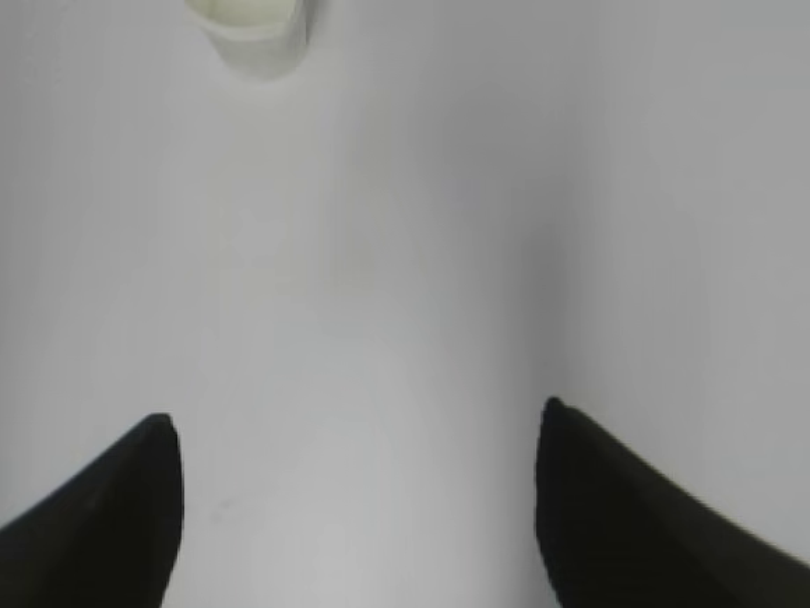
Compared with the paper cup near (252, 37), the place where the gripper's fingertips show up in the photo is lower.
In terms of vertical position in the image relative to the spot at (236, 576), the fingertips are further up.
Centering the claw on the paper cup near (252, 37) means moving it 5.1 centimetres to the left and 5.4 centimetres up.
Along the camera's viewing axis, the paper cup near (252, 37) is 36.6 centimetres out.
